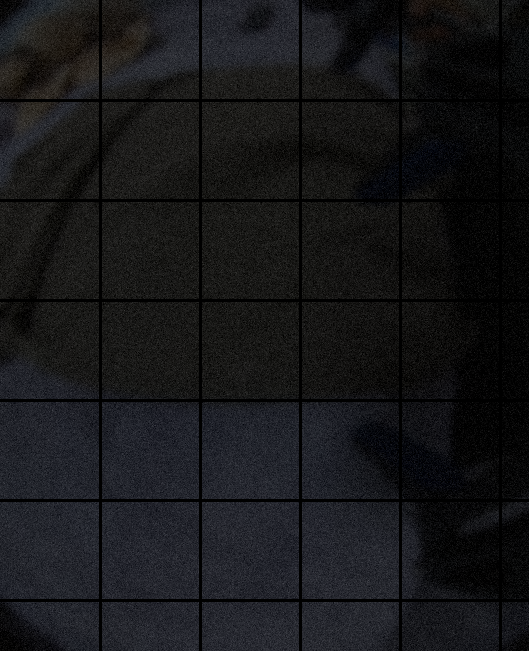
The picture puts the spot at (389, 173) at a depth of 76 mm.
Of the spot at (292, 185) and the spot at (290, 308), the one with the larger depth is the spot at (292, 185).
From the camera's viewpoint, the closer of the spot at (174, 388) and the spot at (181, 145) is the spot at (174, 388).
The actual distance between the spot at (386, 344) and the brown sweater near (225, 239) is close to 110 mm.
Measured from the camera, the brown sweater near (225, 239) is 153 mm away.
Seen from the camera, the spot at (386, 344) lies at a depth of 132 mm.
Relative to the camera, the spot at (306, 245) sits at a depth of 147 mm.
